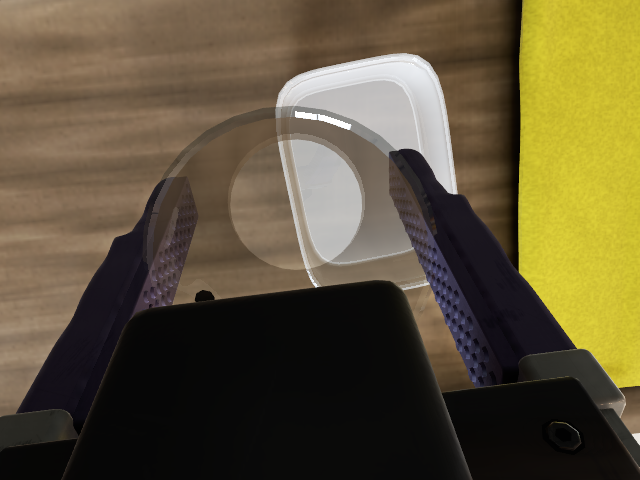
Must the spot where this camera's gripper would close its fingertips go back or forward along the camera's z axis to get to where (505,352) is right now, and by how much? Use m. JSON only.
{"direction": "back", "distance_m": 0.085}

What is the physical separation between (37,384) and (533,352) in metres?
0.090

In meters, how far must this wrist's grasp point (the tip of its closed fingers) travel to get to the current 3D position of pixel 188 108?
0.179

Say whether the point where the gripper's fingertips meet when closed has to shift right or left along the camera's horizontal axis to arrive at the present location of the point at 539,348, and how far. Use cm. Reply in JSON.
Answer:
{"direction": "right", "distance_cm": 4.9}

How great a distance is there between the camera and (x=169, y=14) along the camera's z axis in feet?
0.982

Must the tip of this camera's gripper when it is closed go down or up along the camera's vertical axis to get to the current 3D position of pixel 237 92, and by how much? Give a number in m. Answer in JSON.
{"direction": "up", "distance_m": 0.079}

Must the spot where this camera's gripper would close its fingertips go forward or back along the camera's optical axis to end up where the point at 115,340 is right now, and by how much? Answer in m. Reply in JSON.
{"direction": "back", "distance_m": 0.072}

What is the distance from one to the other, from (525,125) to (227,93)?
0.202 metres

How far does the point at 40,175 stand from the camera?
0.320m

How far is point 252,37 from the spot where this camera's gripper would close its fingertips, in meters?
0.180

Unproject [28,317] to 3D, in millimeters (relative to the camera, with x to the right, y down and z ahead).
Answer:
(-216, 57, 343)

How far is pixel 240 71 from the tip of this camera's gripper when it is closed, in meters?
0.174

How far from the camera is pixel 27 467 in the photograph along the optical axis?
0.060 metres

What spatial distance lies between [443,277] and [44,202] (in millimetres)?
312

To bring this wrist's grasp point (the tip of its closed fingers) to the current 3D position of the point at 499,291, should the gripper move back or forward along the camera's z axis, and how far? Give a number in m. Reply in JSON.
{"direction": "back", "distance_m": 0.073}

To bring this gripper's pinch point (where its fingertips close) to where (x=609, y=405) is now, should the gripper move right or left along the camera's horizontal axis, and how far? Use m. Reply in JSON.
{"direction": "right", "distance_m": 0.055}

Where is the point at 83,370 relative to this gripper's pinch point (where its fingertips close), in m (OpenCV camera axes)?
(-0.034, 0.045, -0.080)

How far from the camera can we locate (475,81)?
1.030 feet

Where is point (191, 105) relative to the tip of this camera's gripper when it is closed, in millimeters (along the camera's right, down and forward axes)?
(-76, -71, 145)

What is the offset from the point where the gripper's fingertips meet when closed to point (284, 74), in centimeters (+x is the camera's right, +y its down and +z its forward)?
(-1.3, -9.1, 14.2)
